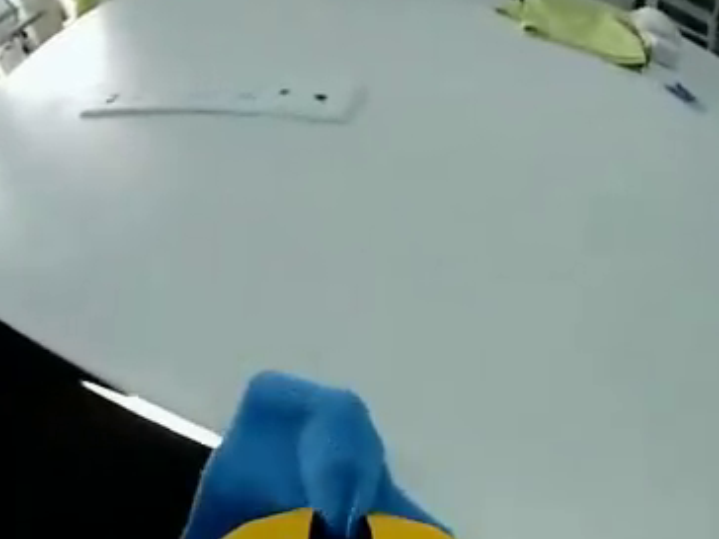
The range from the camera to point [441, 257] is 0.227 metres.
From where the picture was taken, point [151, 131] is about 0.317 metres away.
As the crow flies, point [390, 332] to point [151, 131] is 0.273 metres.
